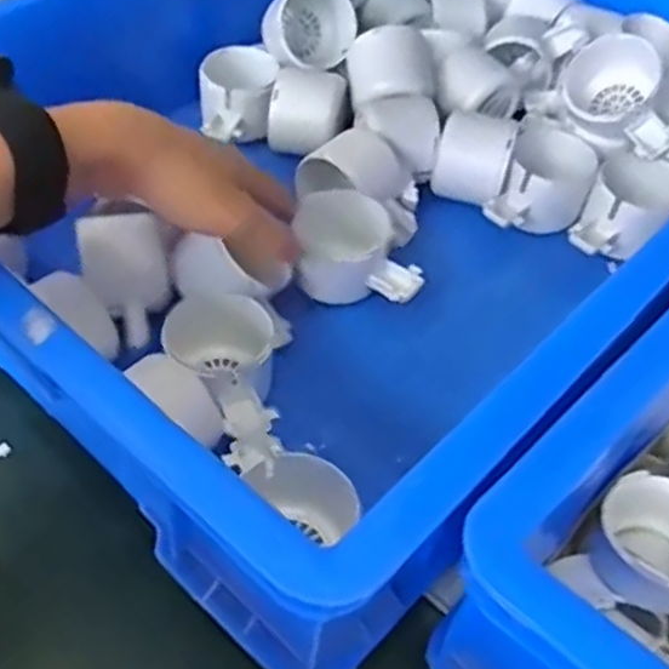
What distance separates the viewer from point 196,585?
354mm

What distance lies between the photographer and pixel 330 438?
0.43 m

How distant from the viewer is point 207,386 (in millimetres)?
401

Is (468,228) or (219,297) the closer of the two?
(219,297)

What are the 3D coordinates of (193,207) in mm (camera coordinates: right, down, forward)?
(-69, -60, 380)

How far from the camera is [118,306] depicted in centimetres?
44.2

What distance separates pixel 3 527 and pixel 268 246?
200 mm

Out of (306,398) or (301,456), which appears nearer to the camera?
(301,456)

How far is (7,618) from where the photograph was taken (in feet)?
1.18

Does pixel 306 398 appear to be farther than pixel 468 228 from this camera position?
No

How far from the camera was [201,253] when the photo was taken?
1.479ft

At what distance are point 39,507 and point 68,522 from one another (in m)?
0.02

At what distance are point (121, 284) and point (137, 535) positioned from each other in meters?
0.14

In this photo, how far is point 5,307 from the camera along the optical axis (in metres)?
0.32

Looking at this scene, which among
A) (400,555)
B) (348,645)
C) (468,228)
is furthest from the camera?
(468,228)

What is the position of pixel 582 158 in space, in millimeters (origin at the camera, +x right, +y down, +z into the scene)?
(166, -117, 556)

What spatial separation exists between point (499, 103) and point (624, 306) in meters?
0.28

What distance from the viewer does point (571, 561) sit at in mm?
341

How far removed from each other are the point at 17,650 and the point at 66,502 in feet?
0.25

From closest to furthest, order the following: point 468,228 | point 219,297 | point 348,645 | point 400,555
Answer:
point 400,555, point 348,645, point 219,297, point 468,228

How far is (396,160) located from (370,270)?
0.333 ft

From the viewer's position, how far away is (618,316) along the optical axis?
0.35 metres

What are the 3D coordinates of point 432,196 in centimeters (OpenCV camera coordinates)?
(6.7, -9.4, 56.4)
